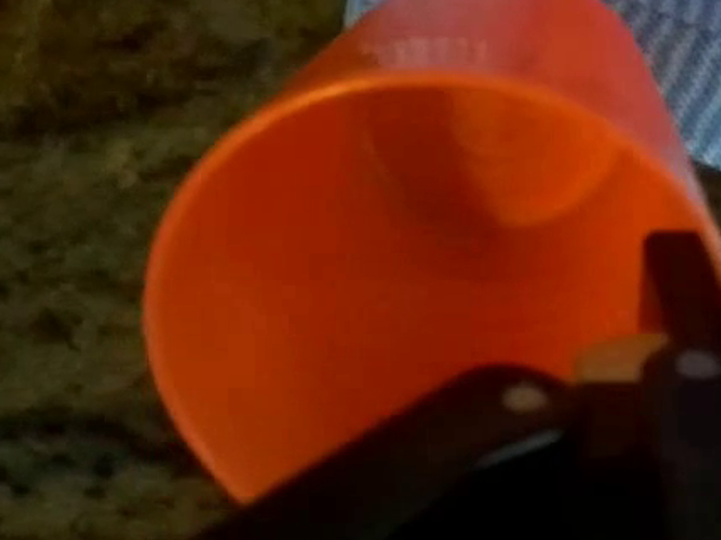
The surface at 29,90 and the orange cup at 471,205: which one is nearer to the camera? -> The orange cup at 471,205.
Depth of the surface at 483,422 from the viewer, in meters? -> 0.116m.
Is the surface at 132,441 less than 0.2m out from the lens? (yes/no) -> No.
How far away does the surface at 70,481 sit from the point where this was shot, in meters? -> 0.360m.
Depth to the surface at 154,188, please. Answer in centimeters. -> 30.8cm.
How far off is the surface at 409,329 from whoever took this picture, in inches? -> 7.9in.
